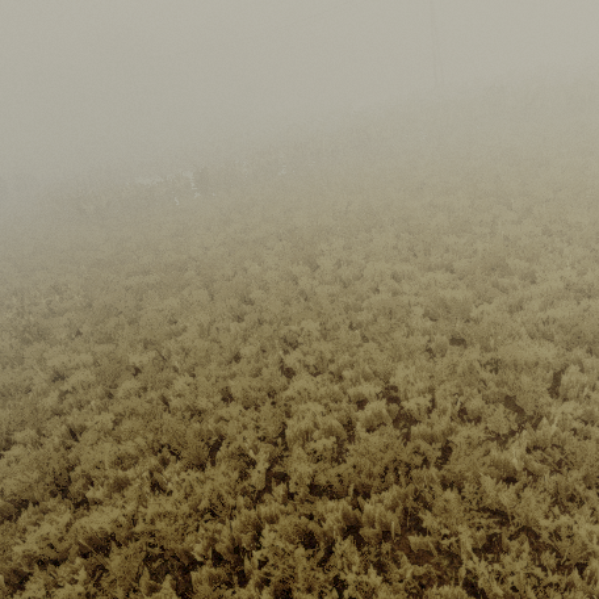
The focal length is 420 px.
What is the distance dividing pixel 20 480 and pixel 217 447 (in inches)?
115

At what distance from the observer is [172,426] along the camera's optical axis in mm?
7115

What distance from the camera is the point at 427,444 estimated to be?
220 inches

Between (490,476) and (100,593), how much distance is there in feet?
15.6

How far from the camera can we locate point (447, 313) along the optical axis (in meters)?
8.54

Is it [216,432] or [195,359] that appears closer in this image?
[216,432]

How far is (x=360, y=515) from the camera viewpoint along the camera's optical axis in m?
5.03

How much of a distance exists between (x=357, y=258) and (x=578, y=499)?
8227mm

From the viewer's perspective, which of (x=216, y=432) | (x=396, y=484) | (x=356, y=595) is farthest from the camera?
(x=216, y=432)

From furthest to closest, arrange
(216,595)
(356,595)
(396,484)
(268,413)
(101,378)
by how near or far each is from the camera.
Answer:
1. (101,378)
2. (268,413)
3. (396,484)
4. (216,595)
5. (356,595)

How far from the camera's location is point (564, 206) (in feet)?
38.5

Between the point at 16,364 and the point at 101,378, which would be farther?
the point at 16,364

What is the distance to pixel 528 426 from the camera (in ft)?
18.3

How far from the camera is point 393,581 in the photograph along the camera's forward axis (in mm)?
4520

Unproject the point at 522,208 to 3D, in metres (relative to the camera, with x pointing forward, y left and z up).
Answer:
(11.86, -6.48, 2.66)

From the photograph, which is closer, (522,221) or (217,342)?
(217,342)

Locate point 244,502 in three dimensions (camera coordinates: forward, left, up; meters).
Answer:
(5.76, 0.73, -2.75)

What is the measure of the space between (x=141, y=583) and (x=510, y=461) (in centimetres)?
467

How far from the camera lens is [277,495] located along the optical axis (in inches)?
221

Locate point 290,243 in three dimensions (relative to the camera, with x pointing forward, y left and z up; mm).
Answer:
(13610, 247, 1816)

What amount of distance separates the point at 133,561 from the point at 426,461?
3902 millimetres

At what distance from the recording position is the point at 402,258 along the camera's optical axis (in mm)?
11440

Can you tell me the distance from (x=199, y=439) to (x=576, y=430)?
5484mm
